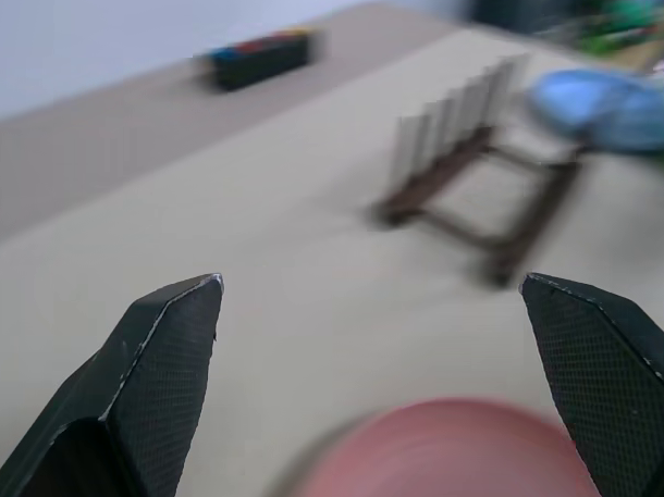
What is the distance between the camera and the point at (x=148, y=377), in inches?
~2.6 inches
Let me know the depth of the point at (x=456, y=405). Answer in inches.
~9.2 inches
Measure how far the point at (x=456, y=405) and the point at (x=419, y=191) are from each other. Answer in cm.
~20.1 centimeters
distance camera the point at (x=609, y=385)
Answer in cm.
~7.1 centimeters
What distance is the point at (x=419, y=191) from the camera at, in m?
~0.383 meters
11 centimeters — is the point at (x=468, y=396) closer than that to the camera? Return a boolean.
False
